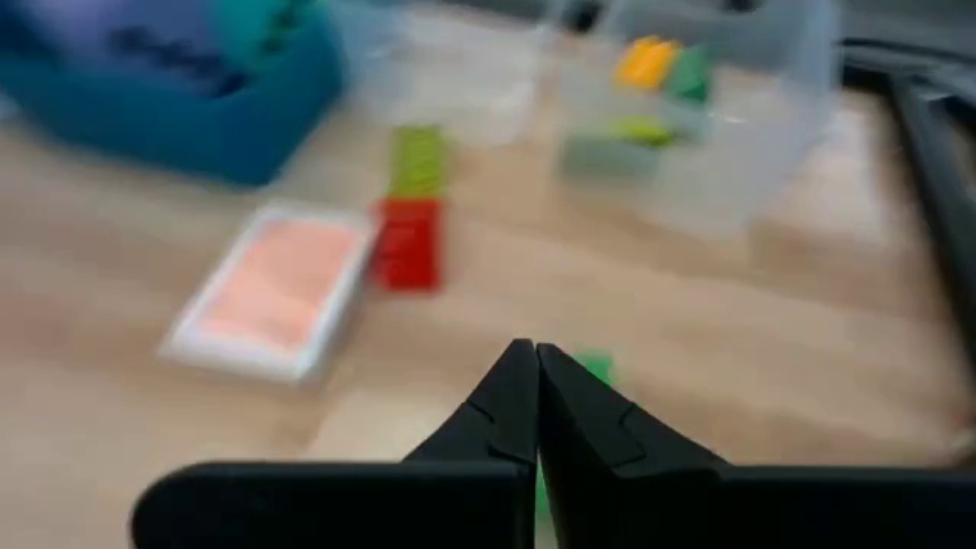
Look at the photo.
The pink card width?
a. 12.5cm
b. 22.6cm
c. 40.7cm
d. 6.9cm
d.

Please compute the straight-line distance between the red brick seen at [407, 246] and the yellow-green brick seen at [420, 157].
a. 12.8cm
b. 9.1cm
b.

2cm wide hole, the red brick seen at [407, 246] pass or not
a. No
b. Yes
a.

